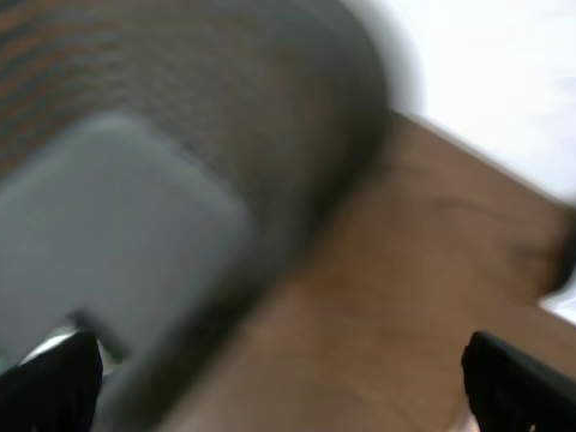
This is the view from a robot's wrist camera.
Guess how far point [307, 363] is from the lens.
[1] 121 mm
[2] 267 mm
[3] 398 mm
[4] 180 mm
[3] 398 mm
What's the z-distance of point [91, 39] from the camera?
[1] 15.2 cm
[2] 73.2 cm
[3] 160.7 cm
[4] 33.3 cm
[4] 33.3 cm
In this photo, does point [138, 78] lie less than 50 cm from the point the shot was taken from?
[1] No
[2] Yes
[2] Yes
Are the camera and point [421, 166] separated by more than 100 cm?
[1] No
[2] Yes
[1] No
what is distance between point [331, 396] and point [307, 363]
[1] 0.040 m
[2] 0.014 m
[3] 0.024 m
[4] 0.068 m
[1] 0.040 m
